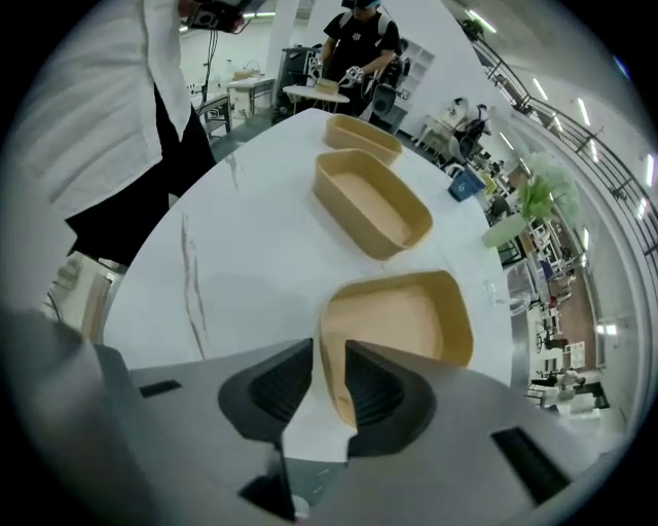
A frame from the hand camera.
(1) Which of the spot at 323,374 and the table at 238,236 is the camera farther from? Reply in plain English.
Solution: Out of the spot at 323,374 and the table at 238,236, the one further from the camera is the table at 238,236.
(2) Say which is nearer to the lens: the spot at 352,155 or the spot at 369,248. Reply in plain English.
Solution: Measured from the camera, the closer of the spot at 352,155 and the spot at 369,248 is the spot at 369,248.
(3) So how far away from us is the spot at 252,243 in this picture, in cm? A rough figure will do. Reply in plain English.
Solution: The spot at 252,243 is at a depth of 16 cm.
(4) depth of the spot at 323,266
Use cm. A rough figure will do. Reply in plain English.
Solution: The spot at 323,266 sits 17 cm from the camera.
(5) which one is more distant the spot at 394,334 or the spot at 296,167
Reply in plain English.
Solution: Comparing the spot at 296,167 and the spot at 394,334, the more distant object is the spot at 296,167.
